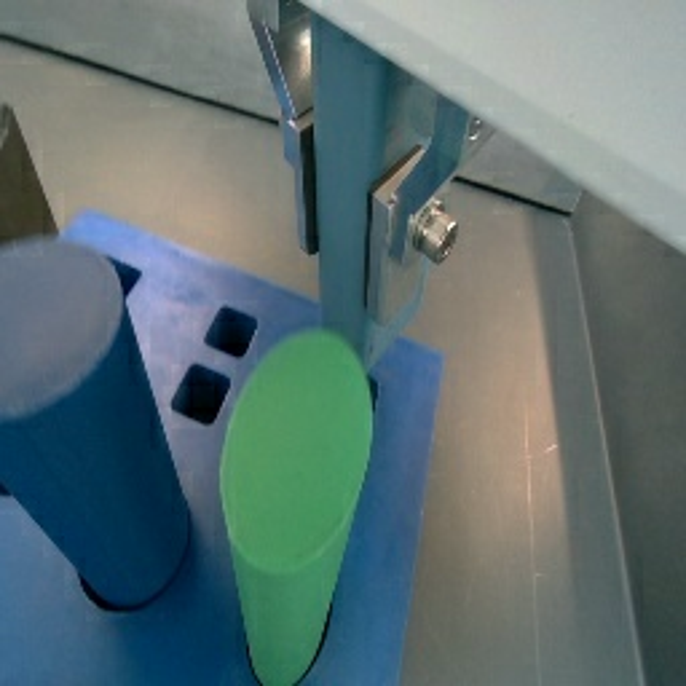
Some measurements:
**Question:** How far into the scene is pixel (384, 523), counting from the camera in cm? Return JSON.
**Answer:** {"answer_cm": 18.3}

**Question:** Based on this photo, what's the distance between pixel (384, 523) and pixel (44, 566) in cm? Return JSON.
**Answer:** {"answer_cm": 13.6}

**Question:** How long would a straight line from pixel (355, 649) to pixel (111, 430) be in cm? Return JSON.
**Answer:** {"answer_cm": 11.1}

